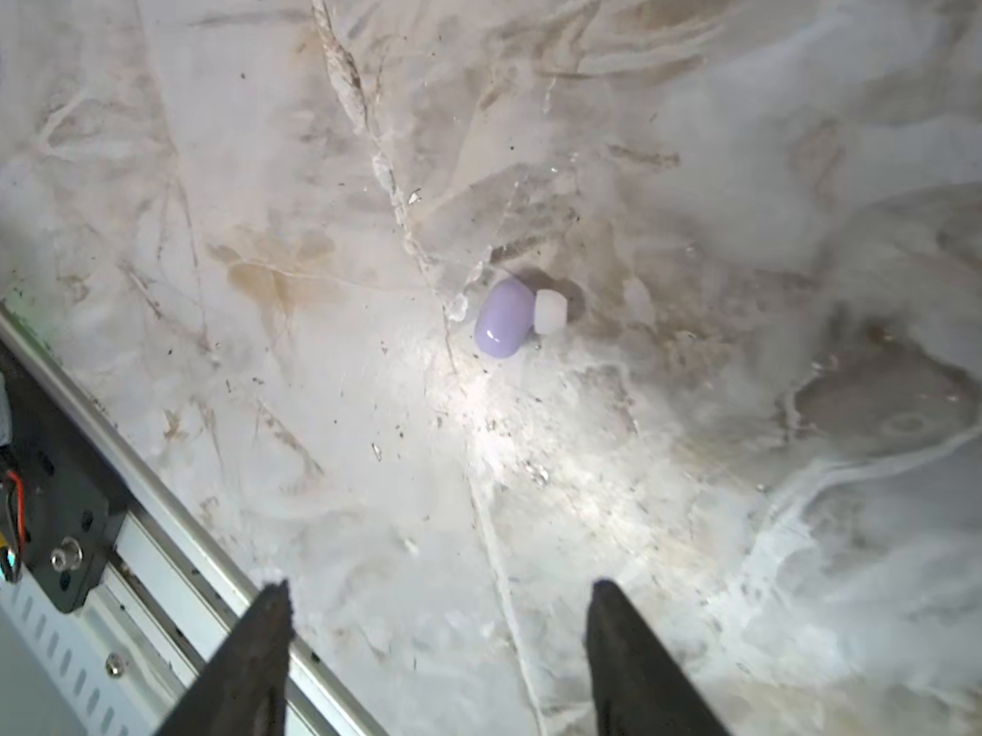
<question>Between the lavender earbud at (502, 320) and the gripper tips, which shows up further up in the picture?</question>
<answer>The lavender earbud at (502, 320)</answer>
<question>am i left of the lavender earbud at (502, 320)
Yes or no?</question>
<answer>Yes</answer>
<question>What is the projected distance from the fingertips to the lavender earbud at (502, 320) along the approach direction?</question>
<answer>0.078 meters</answer>
